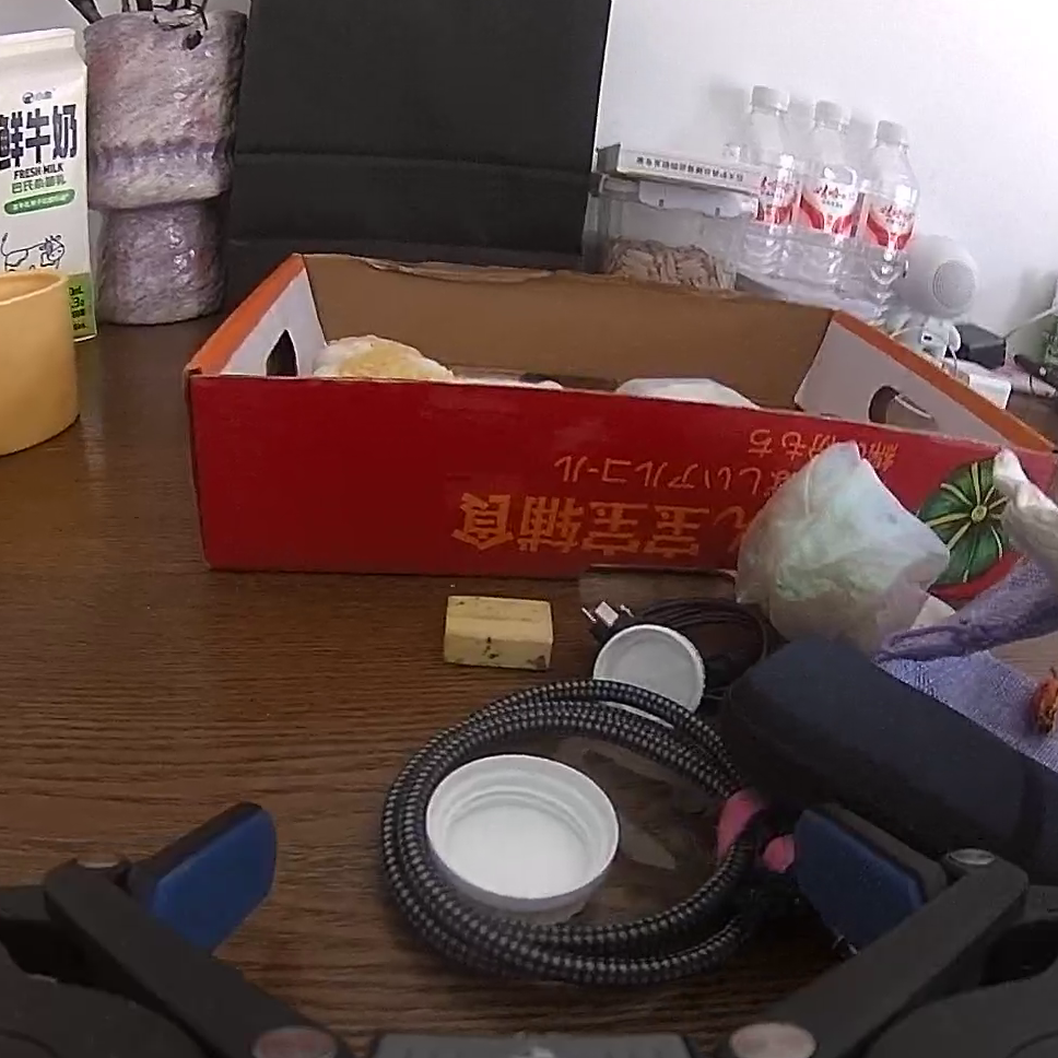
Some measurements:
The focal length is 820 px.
Which side of the red cardboard box at pixel (x=313, y=472) would you tap to send it away from the middle of the picture, left or right?
Options: right | left
right
Moving the milk carton at pixel (x=34, y=73) the least distance sideways to touch a side border, which border, left or right, would it touch?
Options: left | right
left
